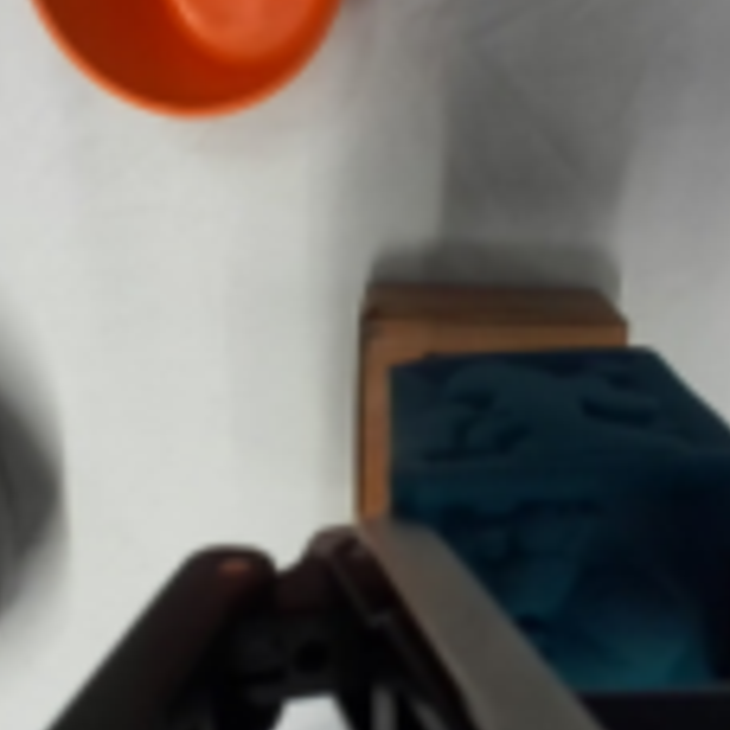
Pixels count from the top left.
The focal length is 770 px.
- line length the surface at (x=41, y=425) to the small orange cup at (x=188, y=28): 6.4 in
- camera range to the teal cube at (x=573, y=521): 4.6 in
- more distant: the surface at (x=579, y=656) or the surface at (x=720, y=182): the surface at (x=720, y=182)
